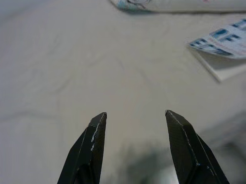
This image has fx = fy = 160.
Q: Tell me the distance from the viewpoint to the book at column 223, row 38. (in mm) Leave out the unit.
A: 385
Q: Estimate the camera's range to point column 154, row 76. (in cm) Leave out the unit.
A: 39.6
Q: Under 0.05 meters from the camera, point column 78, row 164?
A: No
